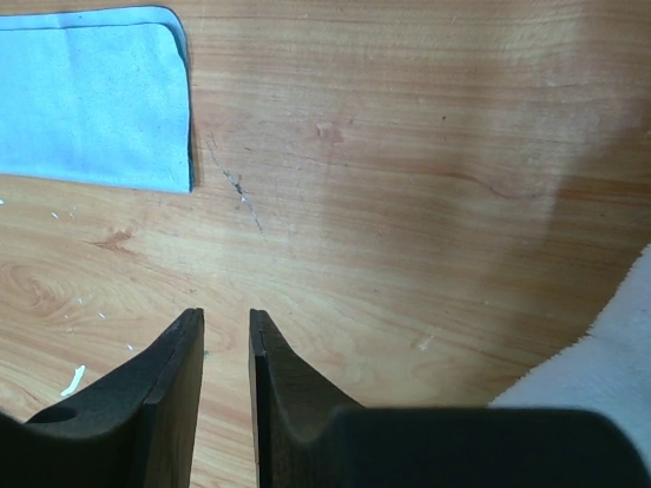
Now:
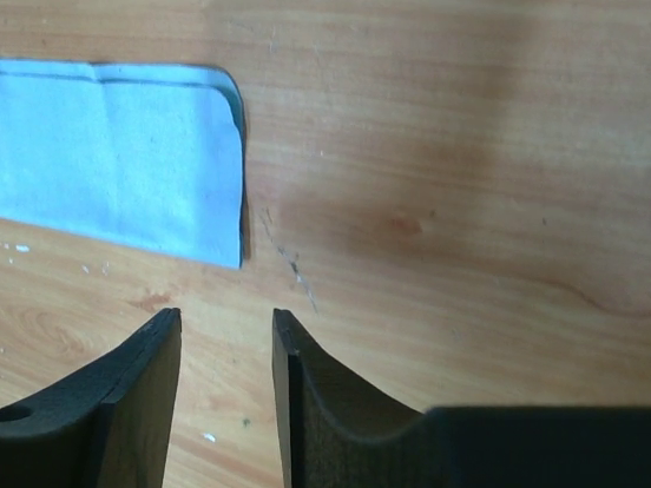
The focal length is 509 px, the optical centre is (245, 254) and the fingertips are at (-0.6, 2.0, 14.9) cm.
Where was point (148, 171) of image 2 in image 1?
[107, 109]
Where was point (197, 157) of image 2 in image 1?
[149, 91]
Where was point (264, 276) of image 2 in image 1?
[213, 200]
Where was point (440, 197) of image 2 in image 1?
[356, 105]
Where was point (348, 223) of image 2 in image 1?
[281, 139]
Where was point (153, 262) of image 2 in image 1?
[115, 199]
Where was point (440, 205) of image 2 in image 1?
[357, 113]
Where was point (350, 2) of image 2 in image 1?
out of view
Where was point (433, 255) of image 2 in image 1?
[355, 161]
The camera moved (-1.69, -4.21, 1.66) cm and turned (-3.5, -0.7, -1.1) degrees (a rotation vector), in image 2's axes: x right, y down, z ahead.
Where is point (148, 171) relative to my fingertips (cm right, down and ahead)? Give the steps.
Match in image 1: (107, 109)
Lens distortion: small
With the camera's turn undone = (107, 109) rotated by (3.5, 0.7, 1.1) degrees = (114, 73)
Disparity in y = 73 − 171 = -98 px
Pixels from centre = 73 − 254 = -181 px
Depth = (focal length × move down − pixels from centre × move ahead) ÷ disparity = (509 × (-4.21) − (-181) × 1.66) ÷ (-98) = (-2142.89 − (-300.46)) ÷ (-98) = -1842.43 ÷ (-98) = 18.8 cm
Right of the camera = (x − centre x) × depth ÷ focal length = (148 − 245) × 18.8 ÷ 509 = -3.6 cm
Down from the camera = (y − centre y) × depth ÷ focal length = (171 − 254) × 18.8 ÷ 509 = -3.1 cm
Offset = (right, down, depth) − fingertips = (-3.6, -3.1, 18.8) − (-0.6, 2.0, 14.9) = (-3.0, -5.1, 3.9) cm
Between the fingers? no
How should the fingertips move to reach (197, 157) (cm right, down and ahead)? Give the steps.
Match in image 1: (149, 91)
Lens distortion: small
With the camera's turn undone = (149, 91) rotated by (3.5, 0.7, 1.1) degrees = (157, 55)
Disparity in y = 55 − 157 = -102 px
Pixels from centre = 55 − 254 = -199 px
Depth = (focal length × move down − pixels from centre × move ahead) ÷ disparity = (509 × (-4.21) − (-199) × 1.66) ÷ (-102) = (-2142.89 − (-330.34)) ÷ (-102) = -1812.55 ÷ (-102) = 17.8 cm
Right of the camera = (x − centre x) × depth ÷ focal length = (197 − 245) × 17.8 ÷ 509 = -1.7 cm
Down from the camera = (y − centre y) × depth ÷ focal length = (157 − 254) × 17.8 ÷ 509 = -3.4 cm
Offset = (right, down, depth) − fingertips = (-1.7, -3.4, 17.8) − (-0.6, 2.0, 14.9) = (-1.1, -5.4, 2.9) cm
Between the fingers? no
